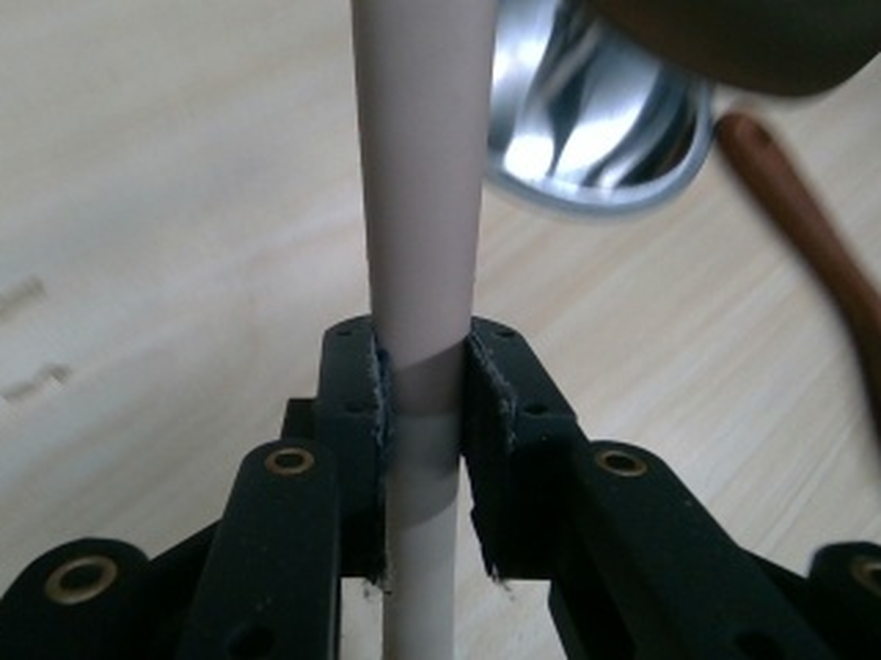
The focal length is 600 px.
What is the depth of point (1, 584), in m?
0.153
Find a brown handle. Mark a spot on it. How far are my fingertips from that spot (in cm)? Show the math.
Where the fingertips would meet: pixel (417, 369), depth ≈ 11.4 cm
Brown handle: pixel (758, 158), depth ≈ 24.5 cm
Ahead = object depth − fingertip depth = 24.5 − 11.4 = 13.1 cm
Right of the fingertips ≈ 15.3 cm
Down from the fingertips ≈ -7.9 cm
Straight-line distance = √(ahead² + right² + down²) = √(13.1² + 15.3² + (-7.9)²) = 21.6 cm
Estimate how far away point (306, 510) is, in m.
0.064
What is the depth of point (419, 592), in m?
0.118
